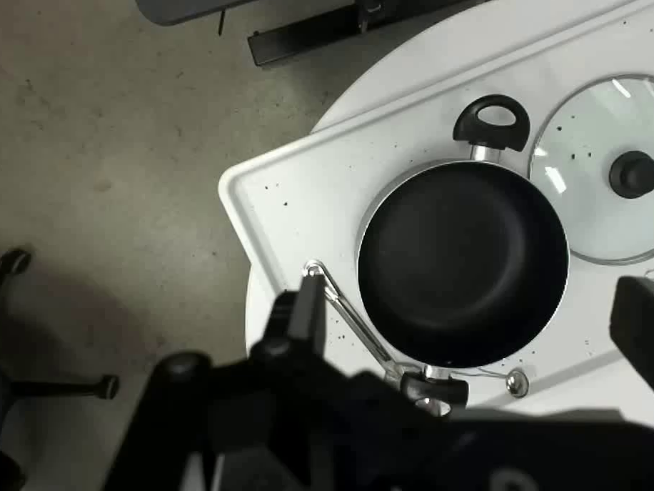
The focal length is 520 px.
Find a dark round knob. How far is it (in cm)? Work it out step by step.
Location: (635, 168)
Edge pixels: (623, 154), (643, 193)
Span in the image = sqrt((643 - 623)**2 + (193 - 154)**2) = 44 px
True span ~ 5.7 cm
Distance = focal length * true span / span in the image = 520 * 5.7 / 44 = 67.4 cm
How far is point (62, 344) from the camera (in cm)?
150.8
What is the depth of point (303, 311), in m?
0.13
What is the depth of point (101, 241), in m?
1.45
